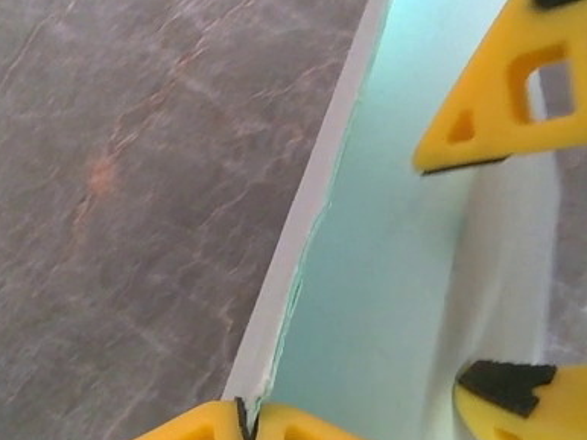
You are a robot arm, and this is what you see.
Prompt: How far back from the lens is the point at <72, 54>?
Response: 25 centimeters

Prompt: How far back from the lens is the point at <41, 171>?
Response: 22 centimeters

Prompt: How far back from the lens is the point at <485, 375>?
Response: 12 centimeters

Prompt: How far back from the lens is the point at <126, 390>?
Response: 19 centimeters

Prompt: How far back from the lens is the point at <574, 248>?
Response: 26 centimeters

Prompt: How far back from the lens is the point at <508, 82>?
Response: 10 centimeters

